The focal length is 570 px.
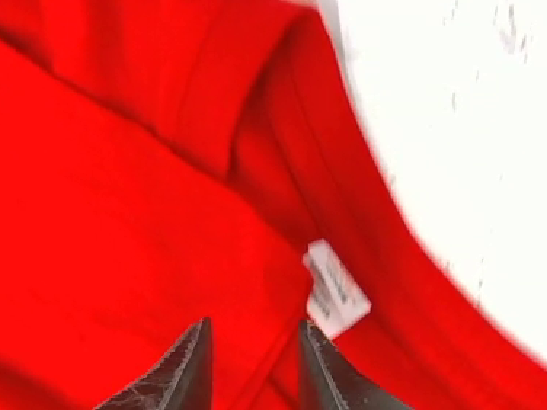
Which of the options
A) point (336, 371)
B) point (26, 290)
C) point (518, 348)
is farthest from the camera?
point (26, 290)

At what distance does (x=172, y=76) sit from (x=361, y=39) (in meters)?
0.061

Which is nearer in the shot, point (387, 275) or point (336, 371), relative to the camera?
point (336, 371)

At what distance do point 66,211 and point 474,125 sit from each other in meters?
0.137

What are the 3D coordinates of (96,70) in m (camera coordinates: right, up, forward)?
(-0.058, 0.044, 0.191)

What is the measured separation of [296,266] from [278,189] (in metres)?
0.025

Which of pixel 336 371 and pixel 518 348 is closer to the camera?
pixel 336 371

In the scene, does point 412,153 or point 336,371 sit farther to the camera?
point 412,153

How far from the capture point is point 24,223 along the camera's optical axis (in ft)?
0.649

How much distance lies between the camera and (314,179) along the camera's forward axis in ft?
0.592

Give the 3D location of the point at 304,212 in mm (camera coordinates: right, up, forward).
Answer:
(10, -3, 183)

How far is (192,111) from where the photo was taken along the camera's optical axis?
0.608 feet

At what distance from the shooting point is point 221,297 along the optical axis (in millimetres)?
189

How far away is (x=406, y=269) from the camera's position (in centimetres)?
18.1

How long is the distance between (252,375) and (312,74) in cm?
10.0

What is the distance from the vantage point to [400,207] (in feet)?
0.606

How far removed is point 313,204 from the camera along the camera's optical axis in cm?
18.1

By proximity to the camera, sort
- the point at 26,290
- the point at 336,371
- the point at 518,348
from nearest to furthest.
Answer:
the point at 336,371
the point at 518,348
the point at 26,290

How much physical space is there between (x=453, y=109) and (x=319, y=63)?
0.044 m

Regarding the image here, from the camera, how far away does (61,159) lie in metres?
0.194

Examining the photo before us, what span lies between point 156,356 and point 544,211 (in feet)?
0.447

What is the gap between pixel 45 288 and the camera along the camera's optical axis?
0.198 meters

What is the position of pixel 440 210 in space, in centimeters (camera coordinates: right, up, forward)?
(5.3, -0.2, 18.3)
